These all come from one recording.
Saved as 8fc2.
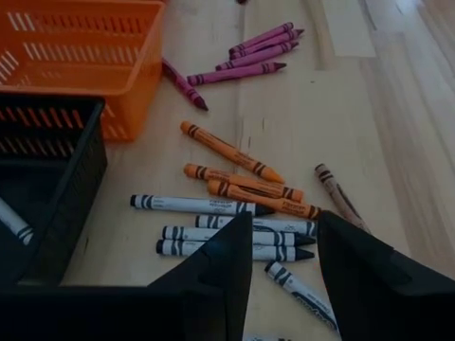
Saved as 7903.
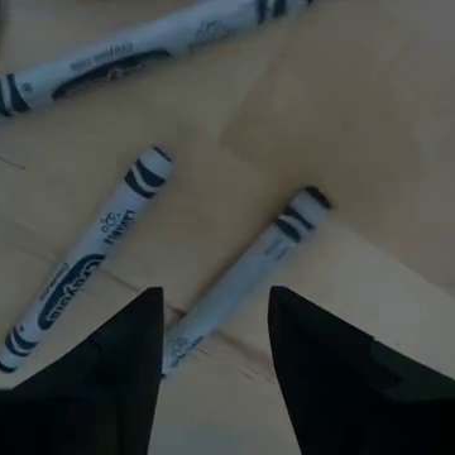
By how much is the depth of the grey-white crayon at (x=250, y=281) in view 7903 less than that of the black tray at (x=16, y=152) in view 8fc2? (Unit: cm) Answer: 10.0
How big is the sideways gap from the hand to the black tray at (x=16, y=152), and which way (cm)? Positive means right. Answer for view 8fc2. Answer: -17.8
